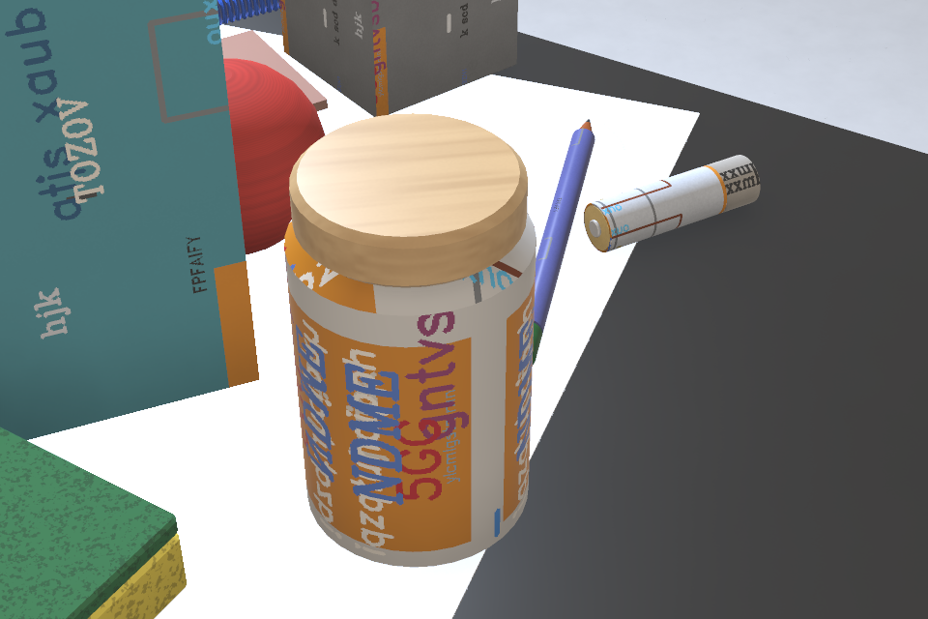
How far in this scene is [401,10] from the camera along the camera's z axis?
59.8 centimetres

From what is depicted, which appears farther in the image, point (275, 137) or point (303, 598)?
point (275, 137)

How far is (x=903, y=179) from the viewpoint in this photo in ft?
1.923

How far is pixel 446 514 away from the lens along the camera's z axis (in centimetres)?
41.3

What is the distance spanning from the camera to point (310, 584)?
16.83 inches

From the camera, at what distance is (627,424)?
18.88 inches

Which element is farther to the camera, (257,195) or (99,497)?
(257,195)

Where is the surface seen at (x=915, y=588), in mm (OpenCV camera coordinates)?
(125, 77, 427)

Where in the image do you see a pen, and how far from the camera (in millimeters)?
(560, 226), 546 millimeters

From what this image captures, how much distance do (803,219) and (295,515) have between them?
0.753ft

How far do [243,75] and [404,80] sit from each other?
111 mm

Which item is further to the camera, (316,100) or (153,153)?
(316,100)

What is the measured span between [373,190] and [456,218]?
0.024m

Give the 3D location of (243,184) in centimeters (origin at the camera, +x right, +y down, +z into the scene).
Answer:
(-7.3, -4.1, 50.7)

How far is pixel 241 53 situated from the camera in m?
0.654

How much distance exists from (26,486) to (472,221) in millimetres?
148

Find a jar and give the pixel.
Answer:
(413, 336)

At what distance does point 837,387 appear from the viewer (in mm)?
493

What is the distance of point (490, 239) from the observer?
0.368 metres
